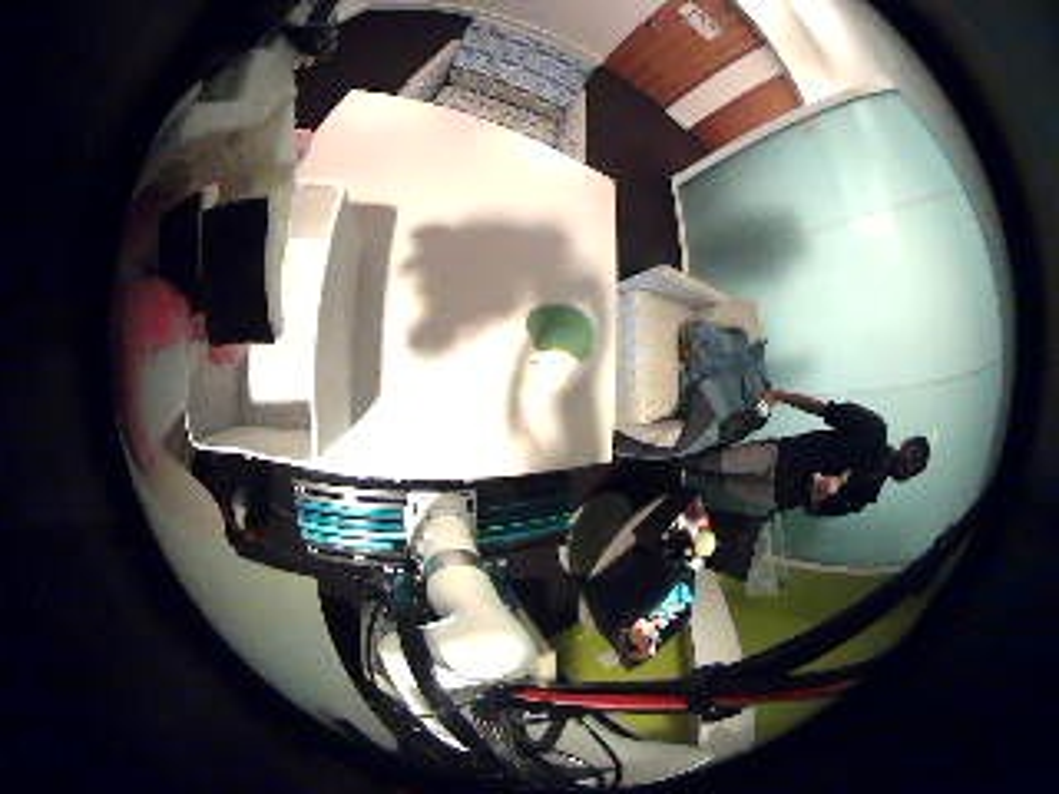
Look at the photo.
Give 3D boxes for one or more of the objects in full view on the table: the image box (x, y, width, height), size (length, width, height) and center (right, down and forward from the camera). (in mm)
green bowl: [526, 304, 70, 57], [119, 87, 89], [51, -122, 455] mm

